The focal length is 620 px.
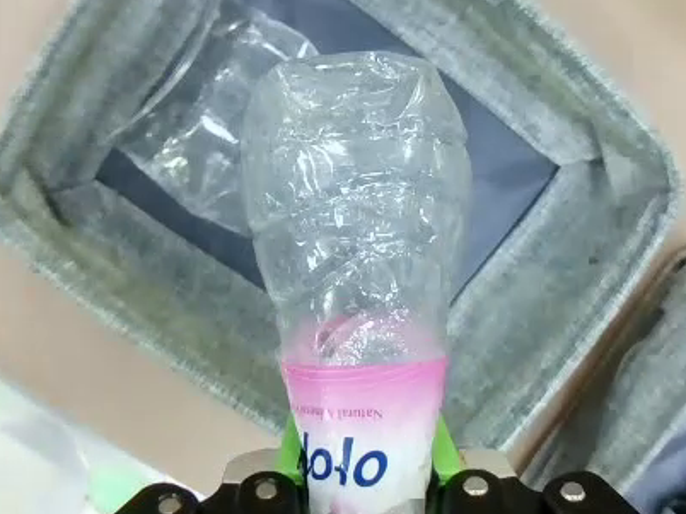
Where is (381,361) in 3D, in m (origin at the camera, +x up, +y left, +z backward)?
(-0.018, -0.007, -0.108)

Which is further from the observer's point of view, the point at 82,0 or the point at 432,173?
the point at 82,0

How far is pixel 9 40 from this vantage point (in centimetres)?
30.2

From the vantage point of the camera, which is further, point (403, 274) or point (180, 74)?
point (180, 74)

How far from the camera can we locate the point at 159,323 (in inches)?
11.31

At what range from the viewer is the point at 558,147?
13.10 inches

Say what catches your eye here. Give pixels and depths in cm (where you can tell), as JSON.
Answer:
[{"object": "bottle", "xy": [357, 231], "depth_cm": 11.2}, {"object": "basket", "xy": [103, 299], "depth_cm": 27.1}, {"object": "clear plastic cup", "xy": [193, 120]}]

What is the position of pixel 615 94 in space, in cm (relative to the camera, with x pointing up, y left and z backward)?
(7.4, -12.5, -25.9)

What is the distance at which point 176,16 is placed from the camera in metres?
0.301

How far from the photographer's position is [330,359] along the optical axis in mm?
109

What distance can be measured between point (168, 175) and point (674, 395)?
30.0 cm

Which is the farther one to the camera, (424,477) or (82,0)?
(82,0)

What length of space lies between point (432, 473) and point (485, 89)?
0.835ft

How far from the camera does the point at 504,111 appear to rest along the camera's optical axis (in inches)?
12.96

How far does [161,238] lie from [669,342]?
292 mm

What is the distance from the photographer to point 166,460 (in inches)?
14.29

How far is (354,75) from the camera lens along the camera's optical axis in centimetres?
11.6

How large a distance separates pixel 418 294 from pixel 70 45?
0.712 ft
